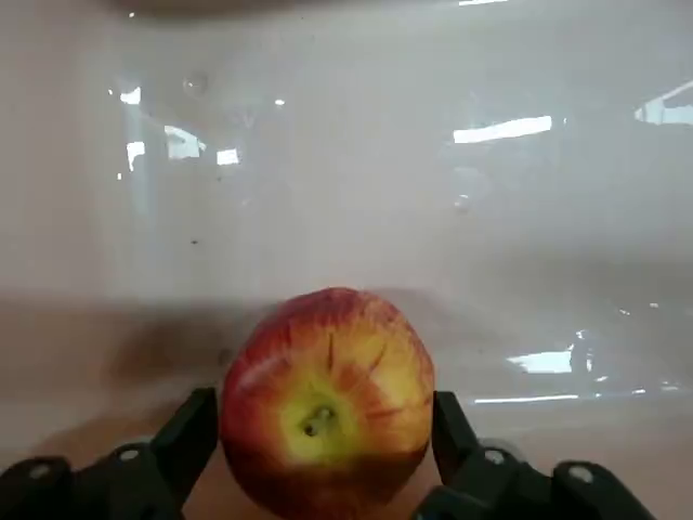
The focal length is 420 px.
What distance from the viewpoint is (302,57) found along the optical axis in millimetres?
166

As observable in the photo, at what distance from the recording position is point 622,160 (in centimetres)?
16.3

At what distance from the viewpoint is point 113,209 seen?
177mm

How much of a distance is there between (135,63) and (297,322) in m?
0.130

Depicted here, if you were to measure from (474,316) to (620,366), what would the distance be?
0.208ft

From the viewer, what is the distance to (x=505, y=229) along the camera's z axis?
0.553 feet

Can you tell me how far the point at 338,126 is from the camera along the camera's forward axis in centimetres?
16.8

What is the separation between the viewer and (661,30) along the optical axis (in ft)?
0.518

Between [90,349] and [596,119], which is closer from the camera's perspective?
[596,119]

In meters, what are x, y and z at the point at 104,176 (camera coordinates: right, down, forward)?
(-0.103, -0.038, 0.176)

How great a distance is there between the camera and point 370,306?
0.427 feet

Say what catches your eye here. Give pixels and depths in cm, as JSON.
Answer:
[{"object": "red-yellow apple", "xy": [325, 402], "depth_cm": 11.4}]

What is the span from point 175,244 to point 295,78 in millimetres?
83

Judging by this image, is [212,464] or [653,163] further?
[212,464]

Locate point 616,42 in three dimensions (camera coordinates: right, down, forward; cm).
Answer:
(10.3, -8.5, 15.9)

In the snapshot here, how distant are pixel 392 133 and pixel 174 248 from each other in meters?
0.101

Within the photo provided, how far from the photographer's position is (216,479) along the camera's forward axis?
18.6cm

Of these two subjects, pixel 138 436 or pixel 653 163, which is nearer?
pixel 653 163
